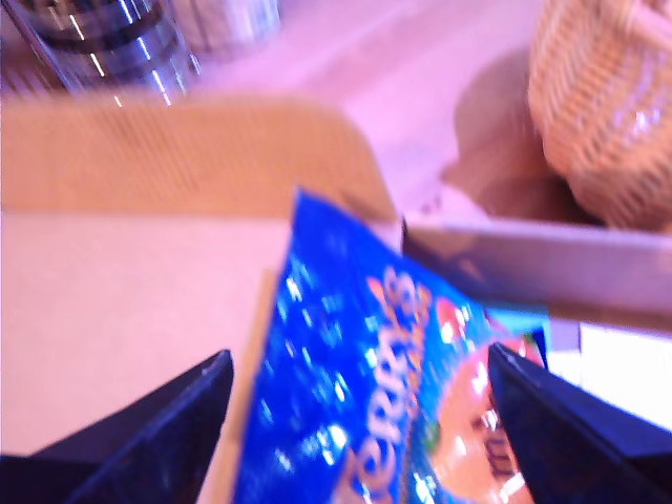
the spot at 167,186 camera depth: 21.0 centimeters
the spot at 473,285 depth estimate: 24.5 centimeters
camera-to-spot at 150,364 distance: 18.6 centimeters
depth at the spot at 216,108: 17.5 centimeters
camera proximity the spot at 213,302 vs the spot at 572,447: the spot at 572,447
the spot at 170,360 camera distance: 18.7 centimeters
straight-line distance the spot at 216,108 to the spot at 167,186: 5.2 centimeters
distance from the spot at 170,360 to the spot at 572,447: 14.7 centimeters
